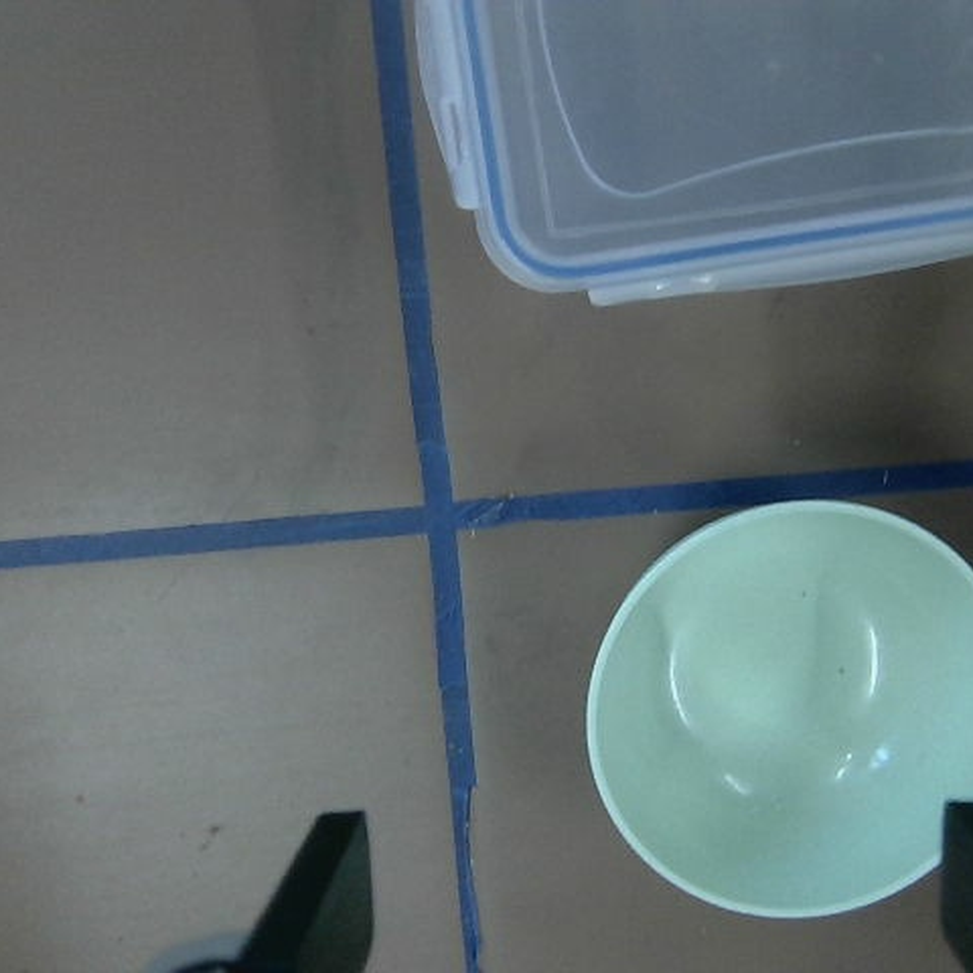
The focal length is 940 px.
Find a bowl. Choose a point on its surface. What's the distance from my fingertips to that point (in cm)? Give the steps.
Where the fingertips would meet: at (649, 826), depth ≈ 16.0 cm
Bowl: at (803, 688), depth ≈ 34.7 cm
Ahead = object depth − fingertip depth = 34.7 − 16.0 = 18.7 cm
Right of the fingertips ≈ 7.0 cm
Down from the fingertips ≈ 1.6 cm
Total distance = √(ahead² + right² + down²) = √(18.7² + 7.0² + 1.6²) = 20.0 cm
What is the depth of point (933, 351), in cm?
33.3
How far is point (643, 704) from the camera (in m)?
0.33
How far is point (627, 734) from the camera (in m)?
0.32
